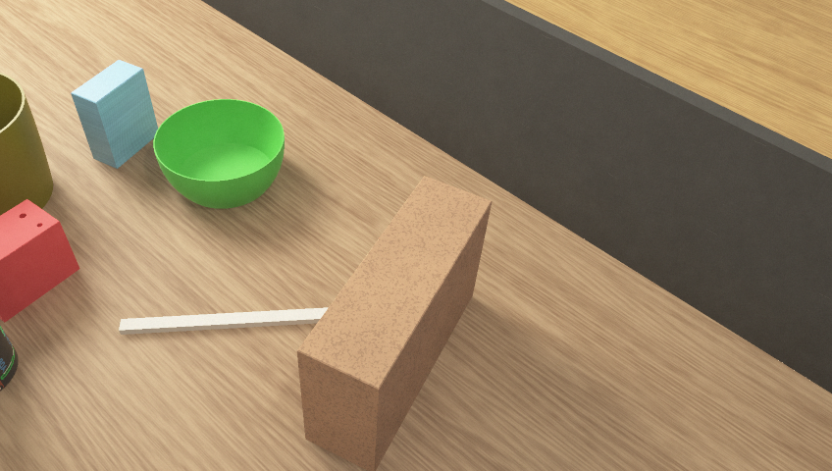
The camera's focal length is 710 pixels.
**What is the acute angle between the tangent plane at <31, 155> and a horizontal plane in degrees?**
87

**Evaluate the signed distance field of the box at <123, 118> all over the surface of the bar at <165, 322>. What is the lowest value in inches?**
8.4

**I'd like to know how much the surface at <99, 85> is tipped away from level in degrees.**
0

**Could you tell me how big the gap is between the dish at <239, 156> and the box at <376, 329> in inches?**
6.9

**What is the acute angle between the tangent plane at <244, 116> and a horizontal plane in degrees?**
81

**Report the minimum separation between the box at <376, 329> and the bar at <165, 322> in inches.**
1.6

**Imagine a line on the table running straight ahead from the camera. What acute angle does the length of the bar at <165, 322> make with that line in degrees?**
79

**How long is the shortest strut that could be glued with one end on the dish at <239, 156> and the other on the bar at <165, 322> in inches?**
5.1

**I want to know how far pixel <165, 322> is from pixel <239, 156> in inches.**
9.2

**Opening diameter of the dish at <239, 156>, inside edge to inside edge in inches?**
5.1

